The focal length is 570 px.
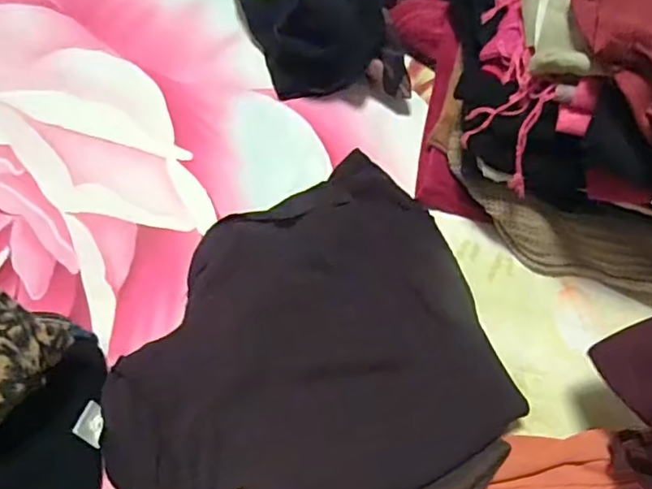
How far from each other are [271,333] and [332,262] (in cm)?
8.1

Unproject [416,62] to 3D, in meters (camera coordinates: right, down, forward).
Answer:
(0.094, -0.178, 0.614)

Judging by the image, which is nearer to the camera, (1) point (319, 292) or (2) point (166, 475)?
(2) point (166, 475)

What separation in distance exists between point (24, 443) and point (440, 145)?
0.44 m

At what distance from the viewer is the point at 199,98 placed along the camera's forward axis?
1.997ft

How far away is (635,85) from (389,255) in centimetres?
22.3

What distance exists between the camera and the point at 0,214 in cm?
55.6

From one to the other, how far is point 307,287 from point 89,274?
199mm

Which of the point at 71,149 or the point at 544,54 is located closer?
the point at 544,54

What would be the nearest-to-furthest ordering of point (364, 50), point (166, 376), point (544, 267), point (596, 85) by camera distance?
point (596, 85)
point (166, 376)
point (544, 267)
point (364, 50)

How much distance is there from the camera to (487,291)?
19.92 inches

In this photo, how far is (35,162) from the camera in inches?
22.68

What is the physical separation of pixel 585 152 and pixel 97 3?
515 millimetres

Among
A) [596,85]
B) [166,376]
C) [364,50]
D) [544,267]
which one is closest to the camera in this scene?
[596,85]

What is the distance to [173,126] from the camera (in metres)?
0.60

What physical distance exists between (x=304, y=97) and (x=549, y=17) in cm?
24.2

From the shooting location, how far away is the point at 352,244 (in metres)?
0.51

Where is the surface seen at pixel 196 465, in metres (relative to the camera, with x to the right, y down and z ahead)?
(-0.100, 0.173, 0.431)

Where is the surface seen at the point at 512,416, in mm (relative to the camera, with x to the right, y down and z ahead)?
(149, 137, 431)

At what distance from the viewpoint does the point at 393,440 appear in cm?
42.6

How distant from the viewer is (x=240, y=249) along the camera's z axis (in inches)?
20.08

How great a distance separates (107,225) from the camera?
55.0 centimetres

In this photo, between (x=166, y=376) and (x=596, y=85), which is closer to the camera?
(x=596, y=85)
